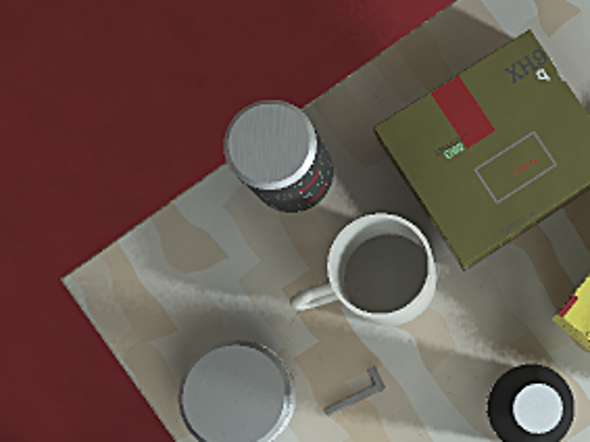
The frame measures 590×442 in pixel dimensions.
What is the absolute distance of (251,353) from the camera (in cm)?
99.9

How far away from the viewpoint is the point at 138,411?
1946 millimetres

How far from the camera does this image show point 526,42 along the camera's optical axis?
0.99 metres

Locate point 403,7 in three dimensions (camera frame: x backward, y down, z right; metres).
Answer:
(-1.979, -0.332, 0.167)

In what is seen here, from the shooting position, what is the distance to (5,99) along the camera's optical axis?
204.1 centimetres

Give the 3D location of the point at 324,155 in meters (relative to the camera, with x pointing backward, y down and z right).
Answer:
(-0.977, -0.050, 0.023)

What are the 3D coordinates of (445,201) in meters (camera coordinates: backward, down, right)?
(-0.982, -0.015, 0.115)

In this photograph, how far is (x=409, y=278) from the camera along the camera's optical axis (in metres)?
1.02

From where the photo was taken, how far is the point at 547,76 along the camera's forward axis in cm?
98.5

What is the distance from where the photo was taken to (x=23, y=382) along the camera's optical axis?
1975mm

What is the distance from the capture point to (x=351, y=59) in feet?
6.49

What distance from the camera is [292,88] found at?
1984mm
